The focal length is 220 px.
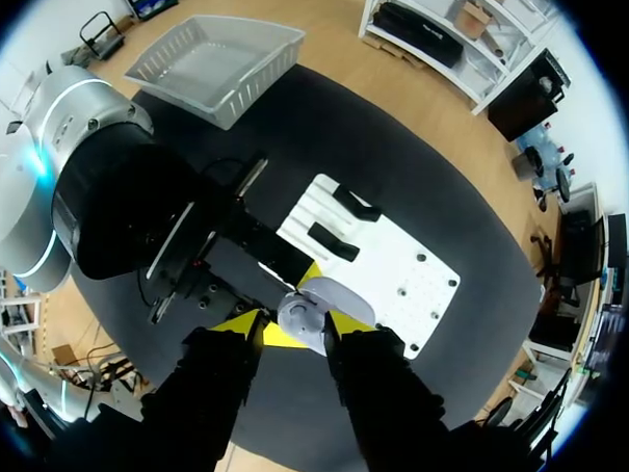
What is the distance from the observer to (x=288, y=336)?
0.396ft

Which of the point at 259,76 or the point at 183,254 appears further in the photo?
the point at 259,76

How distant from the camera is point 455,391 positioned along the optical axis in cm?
30.0

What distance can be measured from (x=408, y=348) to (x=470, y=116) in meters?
1.862

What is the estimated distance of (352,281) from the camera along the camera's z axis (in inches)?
11.81

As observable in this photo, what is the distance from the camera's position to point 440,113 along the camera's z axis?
4.018 ft

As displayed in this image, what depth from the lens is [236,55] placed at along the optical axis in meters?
0.339

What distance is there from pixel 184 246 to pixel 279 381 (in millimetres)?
283

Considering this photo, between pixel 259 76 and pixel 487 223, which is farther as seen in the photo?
pixel 487 223

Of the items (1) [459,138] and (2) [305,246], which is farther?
(1) [459,138]

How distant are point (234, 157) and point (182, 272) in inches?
10.09

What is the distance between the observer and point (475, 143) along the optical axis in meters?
1.223

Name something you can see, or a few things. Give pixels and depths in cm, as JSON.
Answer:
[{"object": "case", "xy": [314, 307], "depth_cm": 11.8}]

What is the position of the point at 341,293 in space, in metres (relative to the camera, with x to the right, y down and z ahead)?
(0.015, 0.031, 0.117)

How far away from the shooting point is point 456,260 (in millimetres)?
323

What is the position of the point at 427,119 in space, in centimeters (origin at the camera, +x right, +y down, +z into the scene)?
(78.8, -79.3, 120.9)

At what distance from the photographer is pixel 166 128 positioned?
0.309 m

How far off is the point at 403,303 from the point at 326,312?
238mm
